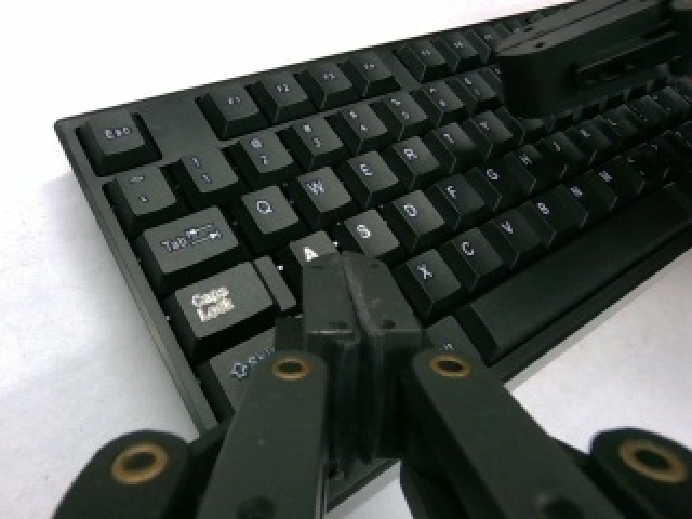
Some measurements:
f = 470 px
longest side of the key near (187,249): 1 inch
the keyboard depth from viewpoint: 6 inches
